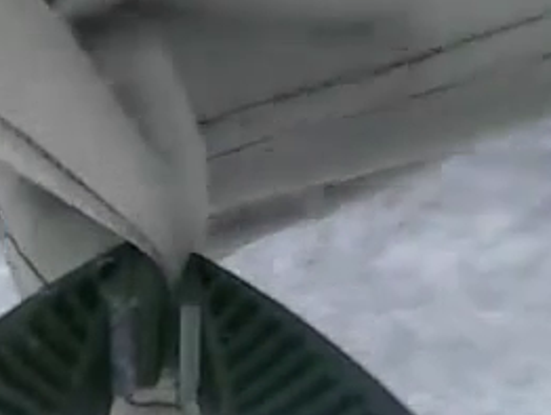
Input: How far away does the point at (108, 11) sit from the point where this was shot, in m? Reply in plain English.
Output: Measured from the camera, the point at (108, 11) is 0.171 metres away.
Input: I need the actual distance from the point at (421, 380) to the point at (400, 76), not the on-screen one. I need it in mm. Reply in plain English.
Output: The straight-line distance between the point at (421, 380) and the point at (400, 76) is 85 millimetres.
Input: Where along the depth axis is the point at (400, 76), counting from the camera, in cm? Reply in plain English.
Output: The point at (400, 76) is at a depth of 17.8 centimetres.
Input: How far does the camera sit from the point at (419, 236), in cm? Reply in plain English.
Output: In this image, the depth of the point at (419, 236) is roughly 20.9 centimetres.
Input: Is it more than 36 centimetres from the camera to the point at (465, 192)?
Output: nope
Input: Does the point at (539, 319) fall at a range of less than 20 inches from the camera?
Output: yep
